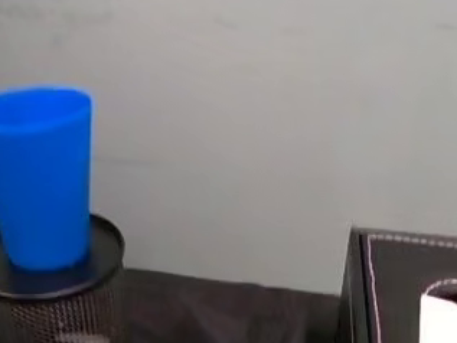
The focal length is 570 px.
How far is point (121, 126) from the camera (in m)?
0.734
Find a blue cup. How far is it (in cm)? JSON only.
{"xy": [29, 136], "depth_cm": 25.0}
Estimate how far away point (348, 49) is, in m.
0.625
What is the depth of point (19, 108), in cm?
30.2
